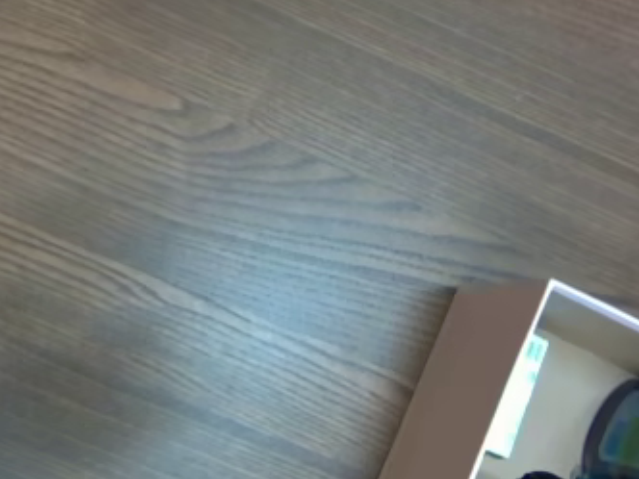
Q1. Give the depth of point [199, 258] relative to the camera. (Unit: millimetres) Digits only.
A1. 422

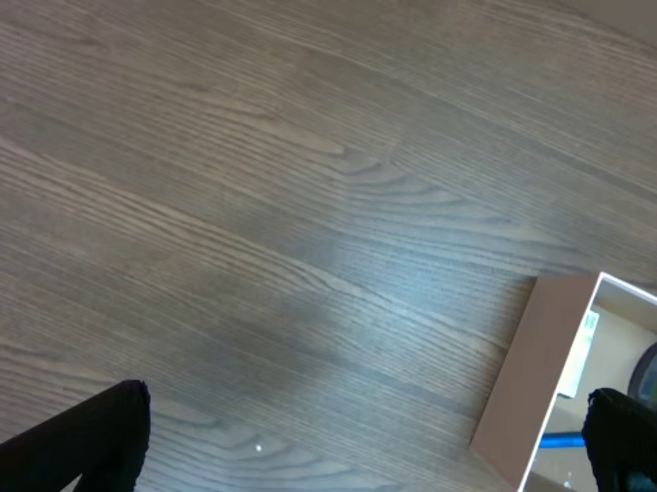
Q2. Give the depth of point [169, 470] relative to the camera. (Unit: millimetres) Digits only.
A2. 408

